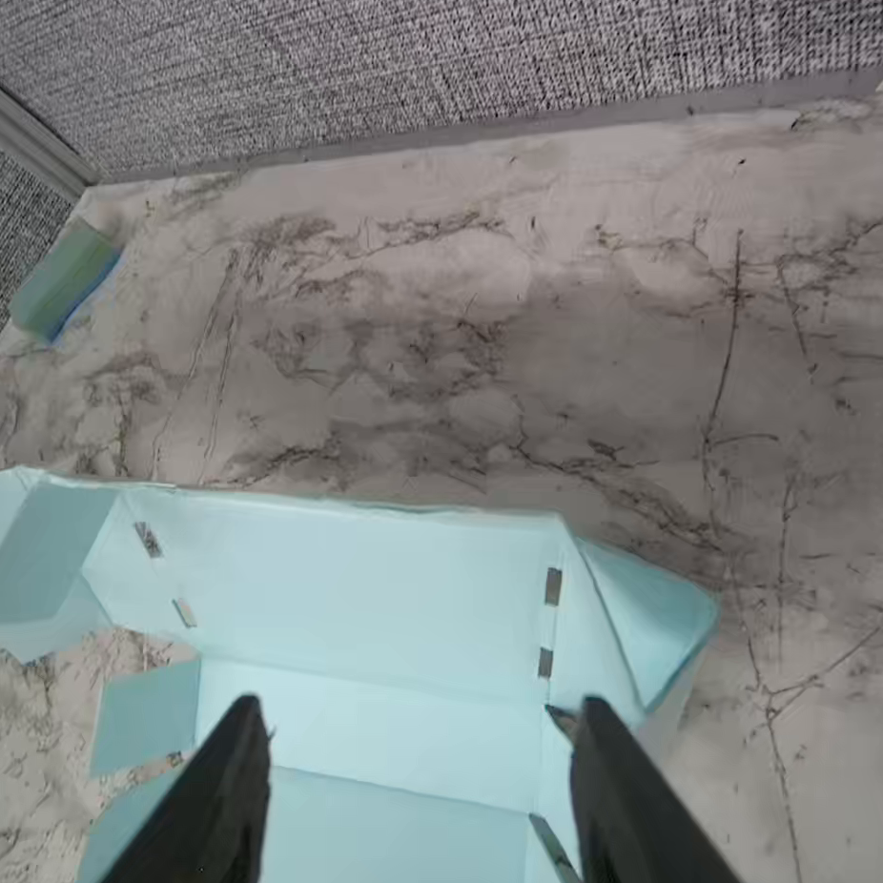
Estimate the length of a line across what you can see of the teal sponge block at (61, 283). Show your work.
Actual size ≈ 11.1 cm
Edges: (25, 331), (100, 233)
Apparent size = √((100 - 25)² + (331 - 233)²) = 123 px
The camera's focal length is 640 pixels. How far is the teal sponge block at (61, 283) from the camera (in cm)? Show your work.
Distance from the camera = focal length × actual size / apparent size = 640 × 11.1 / 123 = 57.8 cm
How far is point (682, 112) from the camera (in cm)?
36.7
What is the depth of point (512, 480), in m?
0.315
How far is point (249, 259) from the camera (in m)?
0.516
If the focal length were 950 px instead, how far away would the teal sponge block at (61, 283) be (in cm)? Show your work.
Distance from the camera = focal length × actual size / apparent size = 950 × 11.1 / 123 = 85.7 cm
